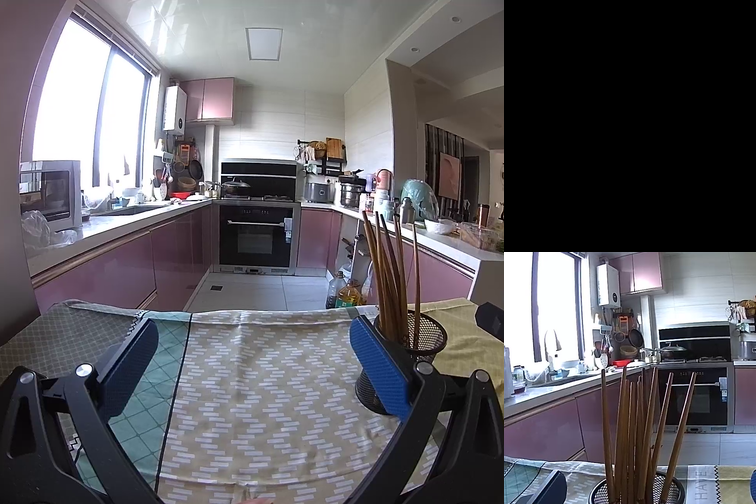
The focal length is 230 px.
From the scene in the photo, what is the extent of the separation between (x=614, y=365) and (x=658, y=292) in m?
1.100

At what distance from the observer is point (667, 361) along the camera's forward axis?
2.559 meters

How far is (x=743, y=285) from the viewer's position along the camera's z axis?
96.35 inches

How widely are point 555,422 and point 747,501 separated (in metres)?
0.959

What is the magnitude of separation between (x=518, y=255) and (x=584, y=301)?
1020mm

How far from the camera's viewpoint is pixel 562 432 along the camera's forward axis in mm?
1096

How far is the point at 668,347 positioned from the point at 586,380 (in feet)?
4.627

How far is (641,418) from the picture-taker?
0.240m

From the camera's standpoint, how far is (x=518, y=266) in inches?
62.50

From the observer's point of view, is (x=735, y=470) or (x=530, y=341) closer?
(x=735, y=470)

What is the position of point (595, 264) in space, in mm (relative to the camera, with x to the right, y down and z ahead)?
(-445, -1384, 2499)

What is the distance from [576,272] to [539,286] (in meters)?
0.670

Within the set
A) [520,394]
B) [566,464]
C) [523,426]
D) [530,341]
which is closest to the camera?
[566,464]

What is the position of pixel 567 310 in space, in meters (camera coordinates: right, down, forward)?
(-0.677, -0.738, 2.308)

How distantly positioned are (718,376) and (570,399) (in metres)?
1.589

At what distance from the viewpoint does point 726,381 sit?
7.129ft

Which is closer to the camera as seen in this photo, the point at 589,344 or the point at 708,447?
the point at 708,447

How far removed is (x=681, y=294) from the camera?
2754 mm

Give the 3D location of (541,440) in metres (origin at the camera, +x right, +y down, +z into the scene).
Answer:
(-0.408, 0.268, 0.947)

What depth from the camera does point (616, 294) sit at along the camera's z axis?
2.695m

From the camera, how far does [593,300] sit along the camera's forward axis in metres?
2.479

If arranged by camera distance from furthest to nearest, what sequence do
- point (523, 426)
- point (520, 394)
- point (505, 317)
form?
point (505, 317)
point (520, 394)
point (523, 426)
